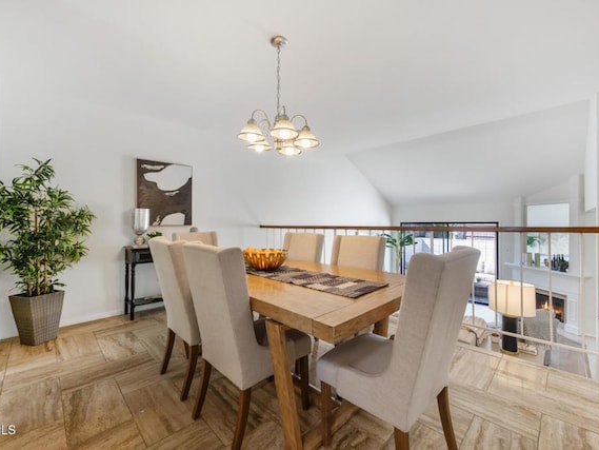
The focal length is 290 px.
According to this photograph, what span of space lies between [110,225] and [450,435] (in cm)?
345

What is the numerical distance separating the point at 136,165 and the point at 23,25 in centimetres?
152

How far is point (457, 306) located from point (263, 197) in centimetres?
377

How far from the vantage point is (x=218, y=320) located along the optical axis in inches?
52.2

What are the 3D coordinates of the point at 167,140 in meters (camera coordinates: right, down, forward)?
(-1.61, -1.03, 3.57)

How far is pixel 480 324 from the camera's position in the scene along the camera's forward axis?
437cm

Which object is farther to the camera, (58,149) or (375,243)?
(58,149)

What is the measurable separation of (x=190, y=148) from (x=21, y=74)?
5.25ft

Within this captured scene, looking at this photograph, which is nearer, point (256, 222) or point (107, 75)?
point (107, 75)

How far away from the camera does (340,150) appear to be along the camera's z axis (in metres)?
5.14

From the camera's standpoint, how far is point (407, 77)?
254 cm

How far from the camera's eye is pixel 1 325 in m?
2.61

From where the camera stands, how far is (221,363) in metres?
1.41

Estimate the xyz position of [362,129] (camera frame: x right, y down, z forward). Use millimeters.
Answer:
(887, -1336, 3980)

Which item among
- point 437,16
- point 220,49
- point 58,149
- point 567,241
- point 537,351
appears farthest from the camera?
point 567,241

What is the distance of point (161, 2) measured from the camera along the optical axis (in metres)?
1.71

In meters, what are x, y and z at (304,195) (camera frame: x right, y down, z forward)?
(0.10, -0.53, 5.21)

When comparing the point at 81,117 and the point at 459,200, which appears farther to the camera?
the point at 459,200

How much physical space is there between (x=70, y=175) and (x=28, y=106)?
2.19 feet

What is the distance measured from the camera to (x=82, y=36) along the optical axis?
2.01m

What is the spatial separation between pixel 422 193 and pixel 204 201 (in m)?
4.89

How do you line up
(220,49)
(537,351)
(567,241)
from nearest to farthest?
(220,49) → (537,351) → (567,241)

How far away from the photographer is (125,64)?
2.36 m
